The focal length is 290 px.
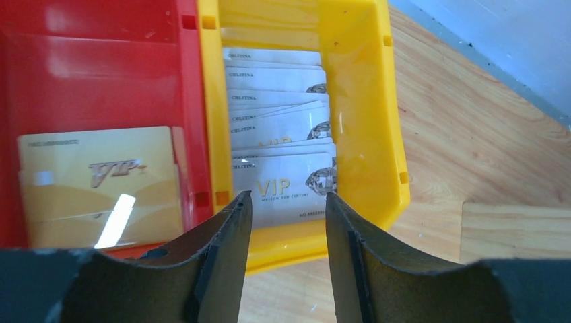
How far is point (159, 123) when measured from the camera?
20.6cm

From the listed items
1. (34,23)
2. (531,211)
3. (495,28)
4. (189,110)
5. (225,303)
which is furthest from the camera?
(495,28)

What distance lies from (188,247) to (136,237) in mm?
137

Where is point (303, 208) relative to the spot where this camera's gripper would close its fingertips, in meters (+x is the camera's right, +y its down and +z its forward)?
(0.011, 0.017, 0.079)

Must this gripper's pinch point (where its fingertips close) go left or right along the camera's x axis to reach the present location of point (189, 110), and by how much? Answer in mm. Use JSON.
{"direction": "left", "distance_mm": 52}

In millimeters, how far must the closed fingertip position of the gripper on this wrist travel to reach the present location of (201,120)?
60

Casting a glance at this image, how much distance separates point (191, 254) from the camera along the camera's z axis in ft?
0.24

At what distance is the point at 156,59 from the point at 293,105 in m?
0.11

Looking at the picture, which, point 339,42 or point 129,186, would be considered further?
point 339,42

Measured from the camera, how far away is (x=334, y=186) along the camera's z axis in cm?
23.9

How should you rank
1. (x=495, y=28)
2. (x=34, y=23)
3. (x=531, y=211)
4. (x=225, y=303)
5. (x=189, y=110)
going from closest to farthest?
1. (x=225, y=303)
2. (x=189, y=110)
3. (x=34, y=23)
4. (x=531, y=211)
5. (x=495, y=28)

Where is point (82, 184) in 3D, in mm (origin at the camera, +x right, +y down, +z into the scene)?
(-133, 12, 184)

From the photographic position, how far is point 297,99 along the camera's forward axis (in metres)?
0.23

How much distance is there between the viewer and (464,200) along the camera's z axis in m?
0.30

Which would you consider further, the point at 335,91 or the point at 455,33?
the point at 455,33

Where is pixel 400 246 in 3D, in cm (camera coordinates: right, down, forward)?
(3.2, 2.4, 8.4)

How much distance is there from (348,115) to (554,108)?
0.33 m

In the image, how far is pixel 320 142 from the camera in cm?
23.7

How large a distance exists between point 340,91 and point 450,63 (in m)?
0.16

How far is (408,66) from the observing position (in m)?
0.29

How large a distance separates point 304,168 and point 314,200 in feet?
0.09

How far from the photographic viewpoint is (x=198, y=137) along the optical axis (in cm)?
15.1

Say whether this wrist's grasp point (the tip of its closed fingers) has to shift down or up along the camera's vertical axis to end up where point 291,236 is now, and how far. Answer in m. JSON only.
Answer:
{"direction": "down", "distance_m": 0.033}

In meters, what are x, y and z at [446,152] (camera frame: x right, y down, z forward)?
(0.161, -0.012, 0.299)

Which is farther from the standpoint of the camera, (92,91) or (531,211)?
(531,211)

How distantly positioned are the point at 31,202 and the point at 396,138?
22.9 centimetres

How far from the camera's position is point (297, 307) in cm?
23.4
